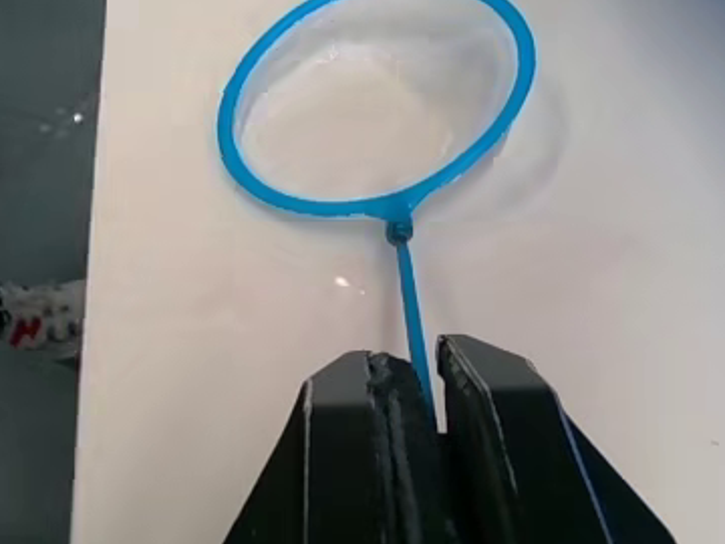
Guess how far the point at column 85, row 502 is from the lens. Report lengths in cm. It's 14.5 cm away.
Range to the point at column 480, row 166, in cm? Roughly 17.5 cm.
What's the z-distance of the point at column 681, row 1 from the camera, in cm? 20.1 cm or so.
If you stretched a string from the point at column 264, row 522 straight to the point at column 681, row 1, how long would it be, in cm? Approximately 18.6 cm.
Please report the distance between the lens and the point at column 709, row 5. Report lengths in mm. It's roughly 198 mm from the lens.
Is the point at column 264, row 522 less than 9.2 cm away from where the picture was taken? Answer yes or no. Yes
